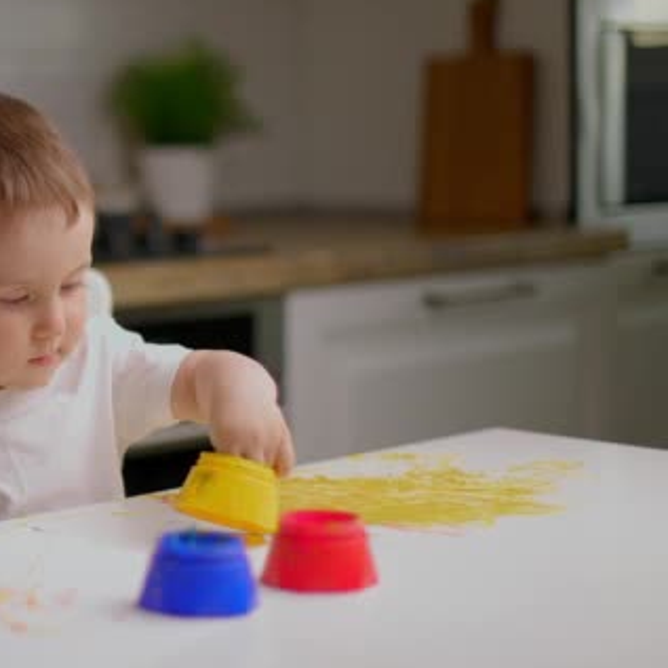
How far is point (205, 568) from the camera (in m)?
1.533
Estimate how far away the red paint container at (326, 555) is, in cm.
158.6
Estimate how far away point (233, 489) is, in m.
1.684
